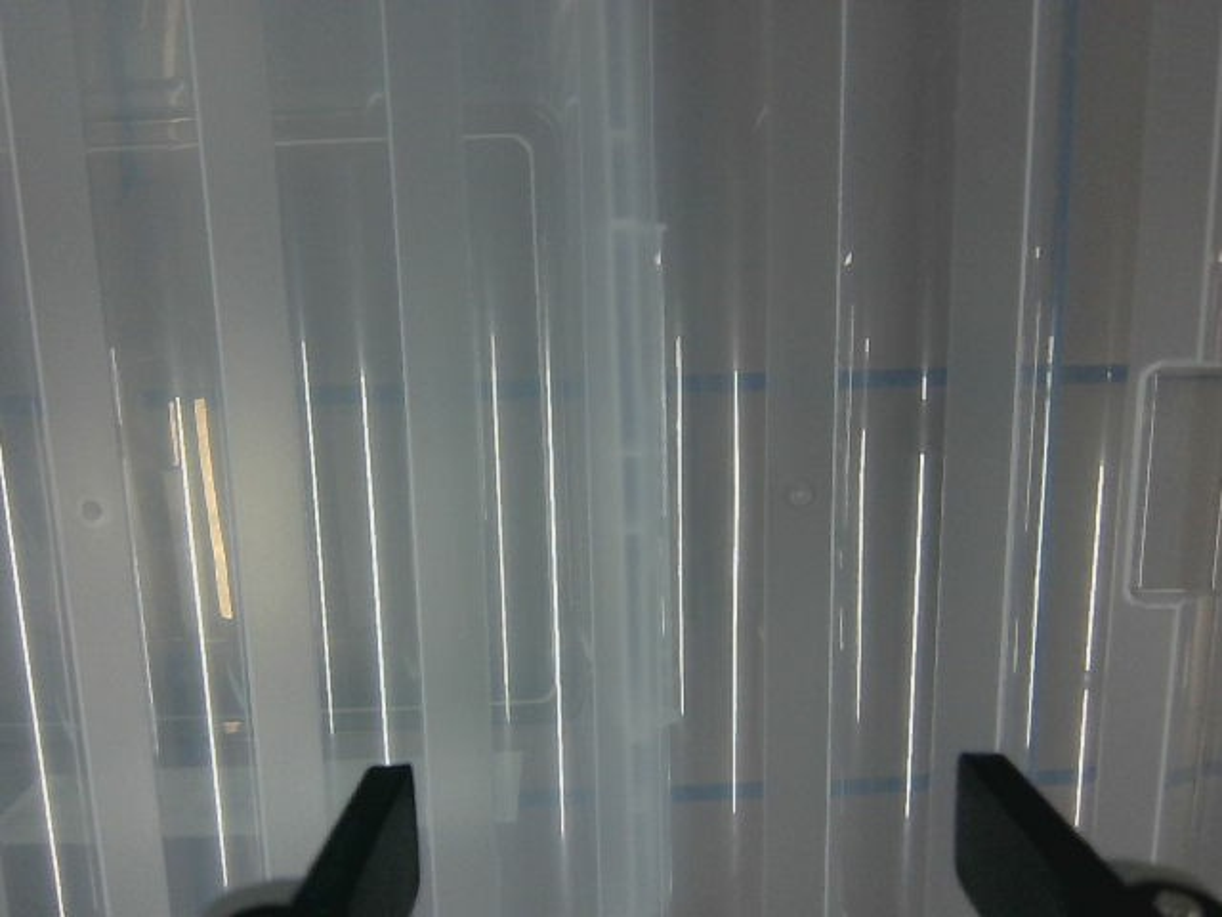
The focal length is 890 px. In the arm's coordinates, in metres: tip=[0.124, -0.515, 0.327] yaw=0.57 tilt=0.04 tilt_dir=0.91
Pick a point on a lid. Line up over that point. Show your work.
Lid: pixel (728, 421)
Spot straight below the gripper: (617, 503)
Offset right in the image ≈ 0.061 m
Offset up in the image ≈ 0.044 m
Image right, in the arm's axes = (cos(yaw), sin(yaw)) = (cos(0.57), sin(0.57)) = (0.842, 0.540)
Image up, in the arm's axes = (-sin(yaw), cos(yaw)) = (-0.540, 0.842)
Move = offset right × image right + offset up × image up = 0.061 × (0.842, 0.540) + 0.044 × (-0.540, 0.842) = (0.028, 0.070) m
Target = tip + move = (0.124, -0.515) + (0.028, 0.070) = (0.152, -0.445) m
Length of the move = √(0.028² + 0.070²) = 0.075 m
Lined up to begin with (within 0.02 m)? 0.075 ≥ 0.02, so no
